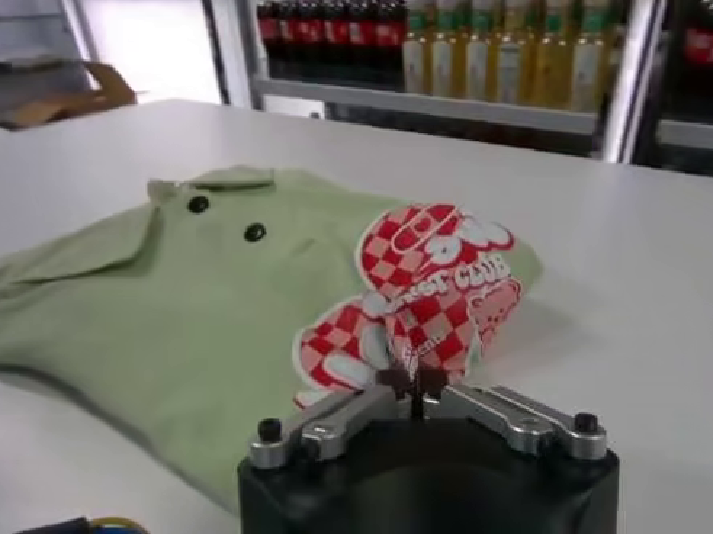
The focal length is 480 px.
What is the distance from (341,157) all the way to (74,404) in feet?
1.254

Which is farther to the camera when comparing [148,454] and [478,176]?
[478,176]

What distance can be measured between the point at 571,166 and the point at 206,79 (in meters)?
2.232

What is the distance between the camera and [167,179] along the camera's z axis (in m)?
0.555

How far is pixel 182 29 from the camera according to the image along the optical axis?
230.4 cm

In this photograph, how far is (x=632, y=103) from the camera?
72.3 centimetres

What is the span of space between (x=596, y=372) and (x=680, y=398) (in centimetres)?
4.3

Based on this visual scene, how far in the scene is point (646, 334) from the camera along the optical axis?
0.921ft

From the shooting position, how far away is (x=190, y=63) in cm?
237.7

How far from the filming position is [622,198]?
42.7 centimetres

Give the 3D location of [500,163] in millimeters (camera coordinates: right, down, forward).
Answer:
(157, -113, 515)

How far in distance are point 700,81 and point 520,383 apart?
796mm

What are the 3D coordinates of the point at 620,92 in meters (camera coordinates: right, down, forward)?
(0.413, -0.274, 0.717)

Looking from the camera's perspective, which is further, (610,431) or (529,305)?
(529,305)

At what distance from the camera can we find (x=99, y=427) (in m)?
0.262

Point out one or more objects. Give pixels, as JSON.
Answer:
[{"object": "shirt", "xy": [163, 314]}]

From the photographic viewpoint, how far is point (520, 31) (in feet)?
2.959

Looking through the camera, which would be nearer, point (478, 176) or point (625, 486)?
point (625, 486)
